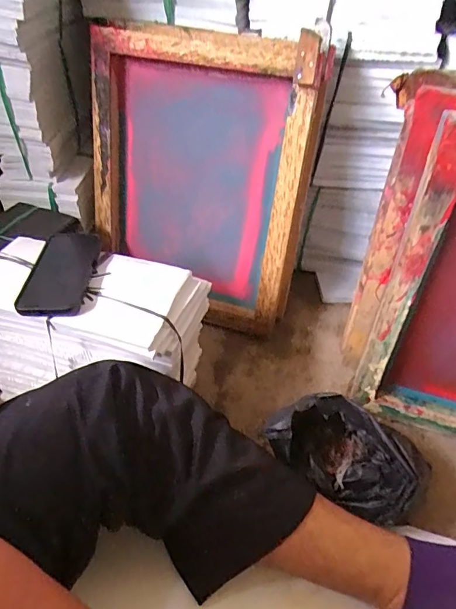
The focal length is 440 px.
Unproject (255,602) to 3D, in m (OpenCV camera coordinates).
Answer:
(0.032, 0.347, 0.509)

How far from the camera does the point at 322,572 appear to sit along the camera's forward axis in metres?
0.502

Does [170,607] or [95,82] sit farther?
[95,82]

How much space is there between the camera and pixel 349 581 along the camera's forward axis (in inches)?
19.45

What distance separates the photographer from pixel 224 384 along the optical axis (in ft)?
2.418

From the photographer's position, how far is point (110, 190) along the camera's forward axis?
79.0 centimetres

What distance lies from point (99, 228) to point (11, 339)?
269mm

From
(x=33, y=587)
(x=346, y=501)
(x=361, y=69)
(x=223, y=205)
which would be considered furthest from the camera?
(x=223, y=205)

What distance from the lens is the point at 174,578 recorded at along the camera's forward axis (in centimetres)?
50.9

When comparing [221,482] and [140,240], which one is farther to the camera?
[140,240]

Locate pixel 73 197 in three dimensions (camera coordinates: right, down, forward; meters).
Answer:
(-0.278, -0.192, 0.784)

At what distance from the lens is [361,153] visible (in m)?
0.738

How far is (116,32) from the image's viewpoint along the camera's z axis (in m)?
0.636

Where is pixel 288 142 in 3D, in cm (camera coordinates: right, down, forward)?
(9.0, -24.1, 64.8)

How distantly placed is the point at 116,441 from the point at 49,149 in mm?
510

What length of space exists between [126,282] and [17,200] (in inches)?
14.01

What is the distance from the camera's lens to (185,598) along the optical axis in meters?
0.507

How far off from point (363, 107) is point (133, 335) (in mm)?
508

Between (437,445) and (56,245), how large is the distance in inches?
25.47

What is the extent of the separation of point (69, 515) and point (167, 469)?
0.108 metres

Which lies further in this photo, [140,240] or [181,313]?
[140,240]

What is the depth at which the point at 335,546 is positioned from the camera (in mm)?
487

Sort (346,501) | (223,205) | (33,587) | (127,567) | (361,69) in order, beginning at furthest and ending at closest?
(223,205), (361,69), (346,501), (127,567), (33,587)
